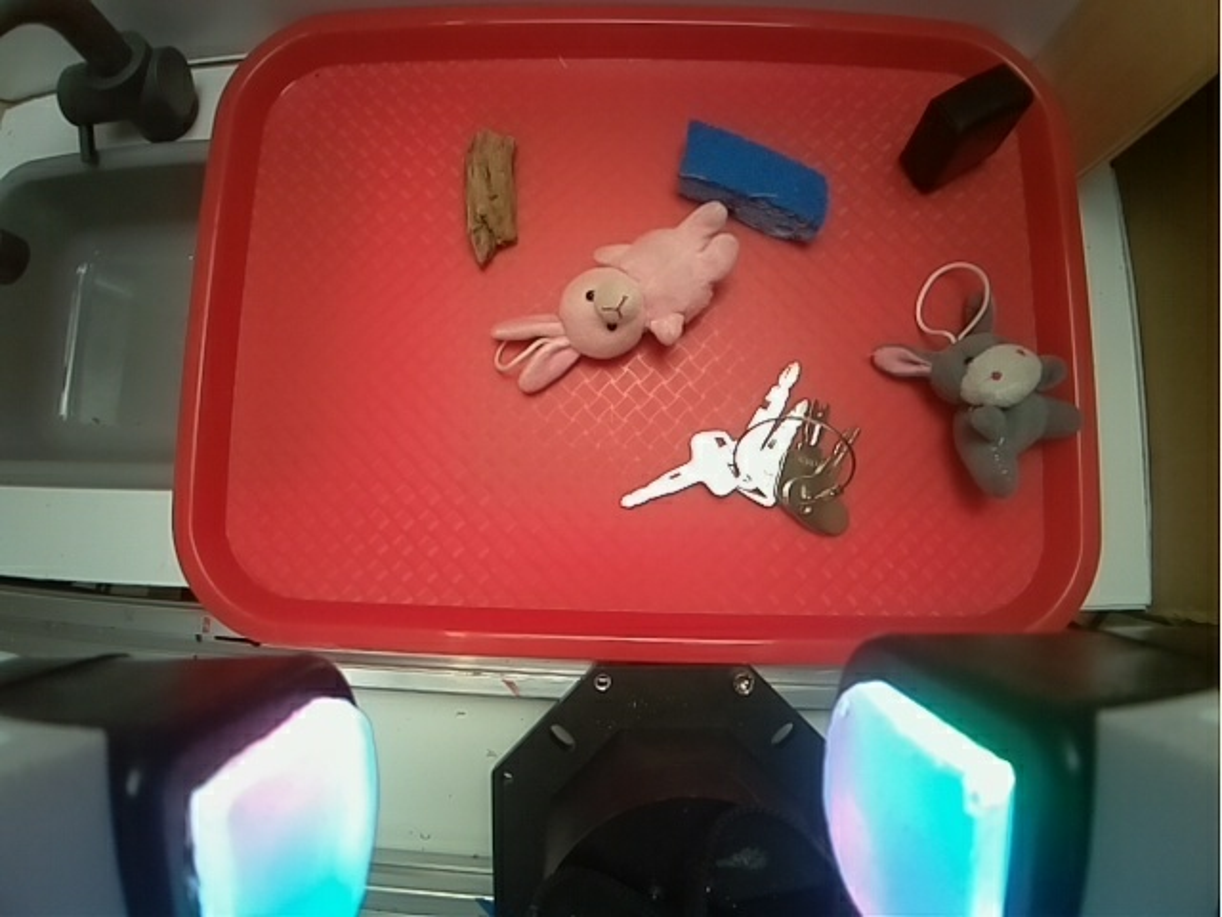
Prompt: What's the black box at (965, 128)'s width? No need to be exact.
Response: The estimated width of the black box at (965, 128) is 6 centimeters.

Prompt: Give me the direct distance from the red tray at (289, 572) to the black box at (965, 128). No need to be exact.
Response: In the real scene, the red tray at (289, 572) and the black box at (965, 128) are separated by 35 centimeters, point to point.

